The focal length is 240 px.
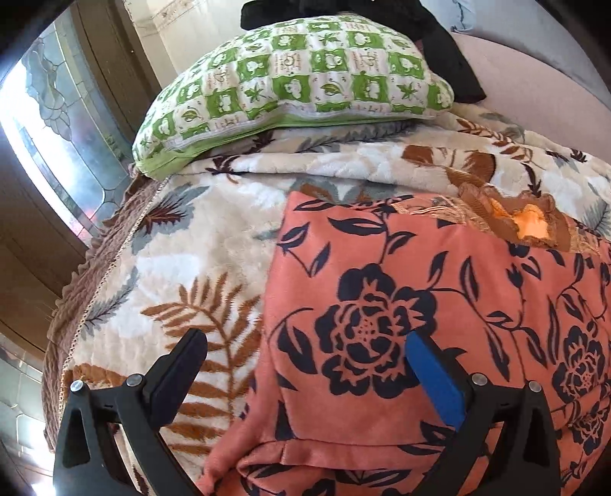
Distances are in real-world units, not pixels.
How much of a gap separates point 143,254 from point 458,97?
21.13 inches

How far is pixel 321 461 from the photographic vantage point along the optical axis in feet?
0.274

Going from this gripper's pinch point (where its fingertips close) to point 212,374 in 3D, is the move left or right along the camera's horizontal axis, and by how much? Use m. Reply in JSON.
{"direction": "left", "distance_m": 0.065}

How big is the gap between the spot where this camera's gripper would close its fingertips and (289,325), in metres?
0.009

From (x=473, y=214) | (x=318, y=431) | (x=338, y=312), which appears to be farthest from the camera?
(x=473, y=214)

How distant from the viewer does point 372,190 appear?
222 mm

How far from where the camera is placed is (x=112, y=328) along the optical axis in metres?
0.186

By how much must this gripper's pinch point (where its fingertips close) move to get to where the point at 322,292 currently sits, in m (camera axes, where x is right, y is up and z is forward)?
(0.011, 0.017, 0.007)

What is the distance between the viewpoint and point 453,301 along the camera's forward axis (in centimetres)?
12.0

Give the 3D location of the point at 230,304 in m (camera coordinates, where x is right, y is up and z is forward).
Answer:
(-0.058, -0.033, 0.174)

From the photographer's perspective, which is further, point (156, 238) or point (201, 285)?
point (156, 238)

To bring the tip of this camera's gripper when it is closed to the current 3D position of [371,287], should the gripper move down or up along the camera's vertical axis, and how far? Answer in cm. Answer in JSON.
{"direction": "up", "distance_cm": 2.0}

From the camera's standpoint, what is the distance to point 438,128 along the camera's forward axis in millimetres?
276

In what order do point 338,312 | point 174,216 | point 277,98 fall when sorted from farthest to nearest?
point 174,216
point 277,98
point 338,312

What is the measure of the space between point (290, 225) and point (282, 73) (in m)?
0.209

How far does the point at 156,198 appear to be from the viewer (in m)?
0.326

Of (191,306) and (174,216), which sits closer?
(191,306)

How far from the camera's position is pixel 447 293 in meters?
0.123

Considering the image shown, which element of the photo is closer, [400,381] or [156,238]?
[400,381]

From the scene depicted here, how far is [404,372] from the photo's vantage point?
0.347 ft

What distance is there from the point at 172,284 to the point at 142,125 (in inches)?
11.81

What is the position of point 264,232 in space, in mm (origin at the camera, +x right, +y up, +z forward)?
(-38, 27, 217)

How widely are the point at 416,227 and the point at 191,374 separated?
16.0 cm

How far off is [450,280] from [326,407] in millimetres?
104

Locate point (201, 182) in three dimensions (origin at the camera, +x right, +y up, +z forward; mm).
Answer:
(-155, 119, 314)

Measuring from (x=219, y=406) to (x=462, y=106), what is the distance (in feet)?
1.658

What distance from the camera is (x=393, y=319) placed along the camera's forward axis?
122 millimetres
